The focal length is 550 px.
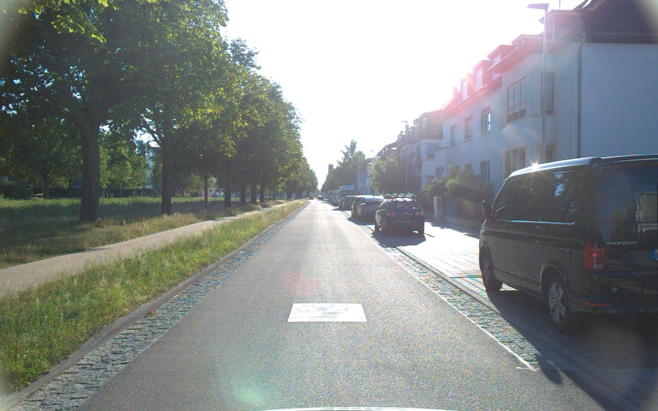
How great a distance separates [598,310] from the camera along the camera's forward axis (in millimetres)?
5754

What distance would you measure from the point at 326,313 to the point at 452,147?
1320 inches

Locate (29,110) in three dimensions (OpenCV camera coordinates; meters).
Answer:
(-9.48, -2.71, 17.24)

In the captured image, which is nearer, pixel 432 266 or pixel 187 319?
pixel 187 319

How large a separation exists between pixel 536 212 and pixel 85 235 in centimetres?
1379

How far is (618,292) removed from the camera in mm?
5684

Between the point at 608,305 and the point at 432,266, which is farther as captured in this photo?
the point at 432,266

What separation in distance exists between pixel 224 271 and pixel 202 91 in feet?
27.6

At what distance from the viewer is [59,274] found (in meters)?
10.3

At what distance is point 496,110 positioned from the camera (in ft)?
103

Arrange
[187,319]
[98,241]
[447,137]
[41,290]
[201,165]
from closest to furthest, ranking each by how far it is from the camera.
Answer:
[187,319] < [41,290] < [98,241] < [201,165] < [447,137]

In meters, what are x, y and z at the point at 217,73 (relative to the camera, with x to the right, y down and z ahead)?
(-3.98, -4.18, 18.86)

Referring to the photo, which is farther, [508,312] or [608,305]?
[508,312]

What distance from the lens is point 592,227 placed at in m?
5.89

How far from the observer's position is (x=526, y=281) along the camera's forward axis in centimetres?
764

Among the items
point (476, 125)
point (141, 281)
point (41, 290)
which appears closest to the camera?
point (41, 290)

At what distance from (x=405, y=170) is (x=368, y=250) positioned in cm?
3782

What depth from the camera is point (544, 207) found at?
7.10m

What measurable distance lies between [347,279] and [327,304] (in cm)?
245

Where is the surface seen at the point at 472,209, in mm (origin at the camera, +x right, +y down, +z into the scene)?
(6478, 317, 25998)

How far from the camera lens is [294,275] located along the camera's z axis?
11.3m

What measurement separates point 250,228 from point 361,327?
15.7m

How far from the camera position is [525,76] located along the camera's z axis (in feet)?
80.0
